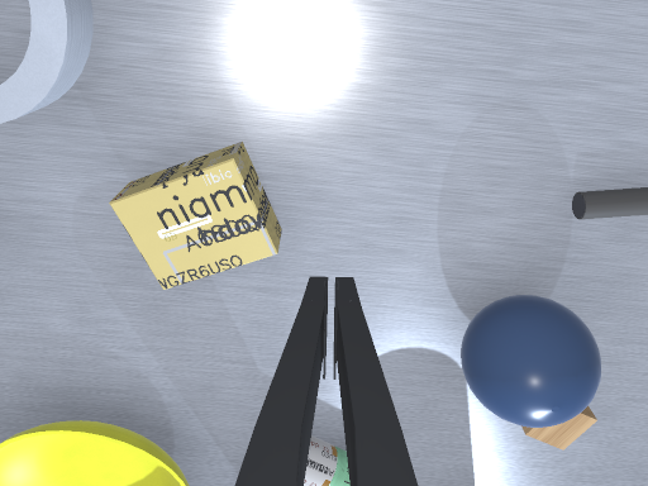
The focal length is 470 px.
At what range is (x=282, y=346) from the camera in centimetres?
29.4

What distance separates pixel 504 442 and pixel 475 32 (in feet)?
0.912

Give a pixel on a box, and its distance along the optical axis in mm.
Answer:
(200, 217), 220 mm

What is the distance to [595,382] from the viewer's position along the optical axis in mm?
227

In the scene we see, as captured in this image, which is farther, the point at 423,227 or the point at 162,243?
the point at 423,227

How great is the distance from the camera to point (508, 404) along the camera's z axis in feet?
0.756

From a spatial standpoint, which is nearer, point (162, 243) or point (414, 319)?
point (162, 243)

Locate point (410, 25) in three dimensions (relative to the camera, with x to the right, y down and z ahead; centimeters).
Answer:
(3.9, -9.7, 20.7)

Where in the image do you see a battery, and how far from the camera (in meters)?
[610,203], 0.233 meters

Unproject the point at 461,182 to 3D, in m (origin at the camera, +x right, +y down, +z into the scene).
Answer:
(0.071, -0.031, 0.242)

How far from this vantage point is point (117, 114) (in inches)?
8.87

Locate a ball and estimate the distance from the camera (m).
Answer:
[530,361], 0.222 m

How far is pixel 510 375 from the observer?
22.5 cm

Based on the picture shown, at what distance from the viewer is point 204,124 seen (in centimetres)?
22.8

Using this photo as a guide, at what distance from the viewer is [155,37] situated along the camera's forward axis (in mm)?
209

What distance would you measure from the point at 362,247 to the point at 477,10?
0.127 m

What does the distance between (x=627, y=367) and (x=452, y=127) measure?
0.207 meters

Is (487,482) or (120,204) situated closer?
(120,204)

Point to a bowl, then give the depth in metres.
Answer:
[85,457], 0.337 metres

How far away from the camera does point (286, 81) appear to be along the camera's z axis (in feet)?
0.716

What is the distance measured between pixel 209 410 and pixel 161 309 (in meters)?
0.088
